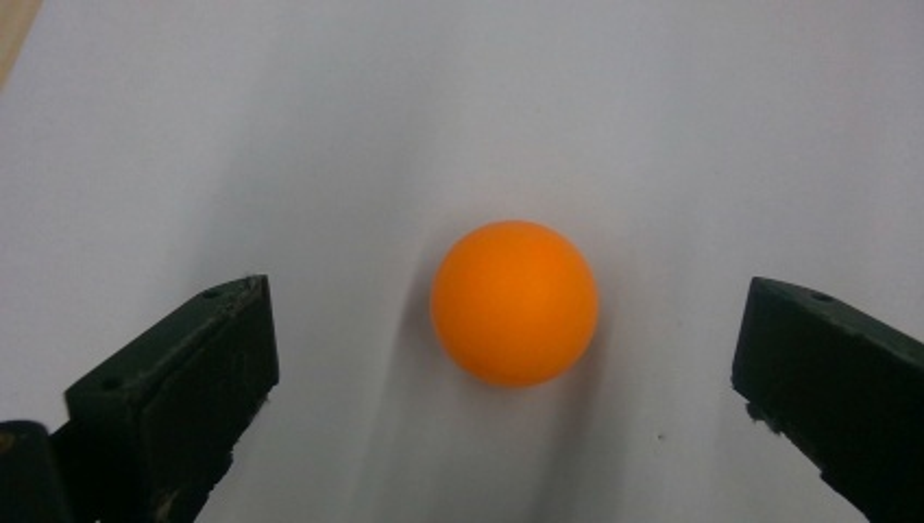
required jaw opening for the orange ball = 0.038 m
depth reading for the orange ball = 0.102 m
